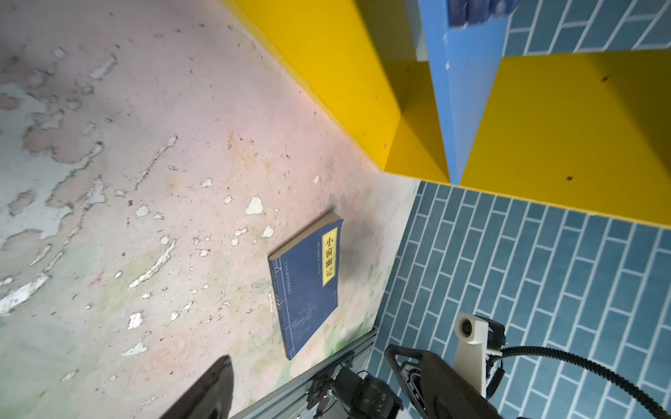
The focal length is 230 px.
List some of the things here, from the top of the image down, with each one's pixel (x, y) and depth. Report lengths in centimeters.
1. yellow shelf: [357, 61]; 29.2 cm
2. blue book: [304, 270]; 32.5 cm

